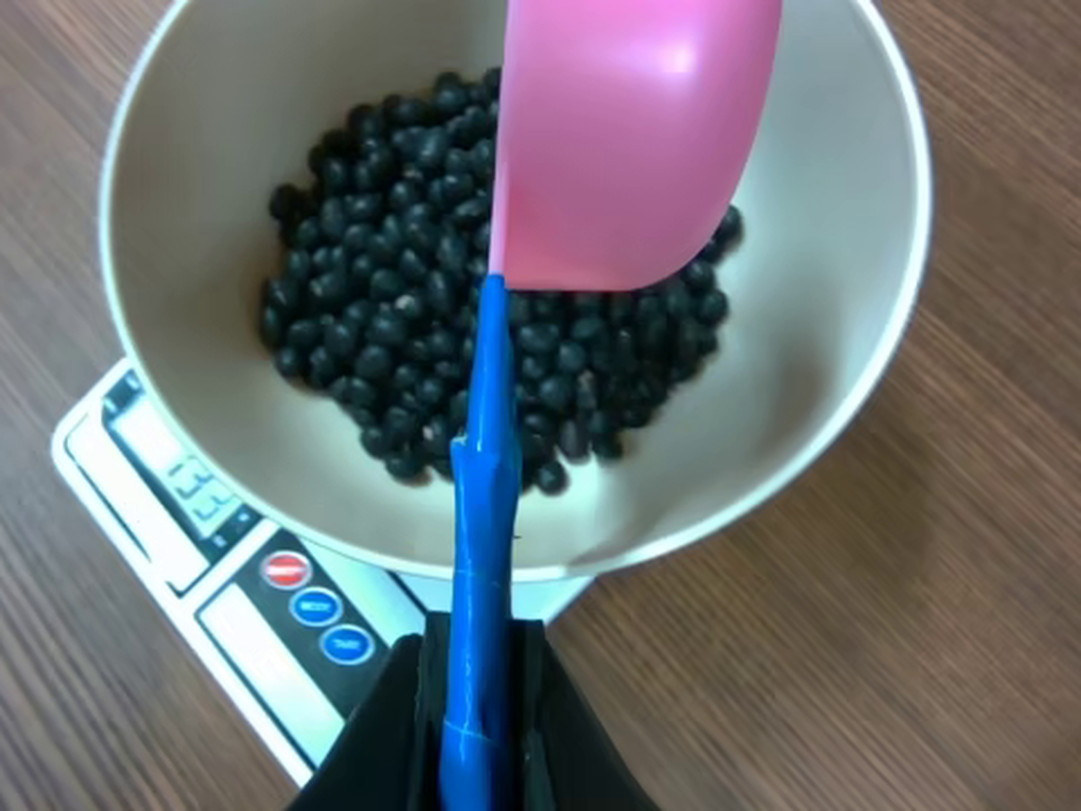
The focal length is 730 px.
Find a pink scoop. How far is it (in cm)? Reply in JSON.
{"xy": [633, 75], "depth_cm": 10.4}
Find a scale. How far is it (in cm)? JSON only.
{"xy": [289, 616], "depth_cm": 21.4}
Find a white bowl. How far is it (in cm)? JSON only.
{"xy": [257, 68], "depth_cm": 18.3}
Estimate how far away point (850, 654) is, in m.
0.215
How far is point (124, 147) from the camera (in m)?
0.157
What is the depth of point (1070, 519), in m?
0.217
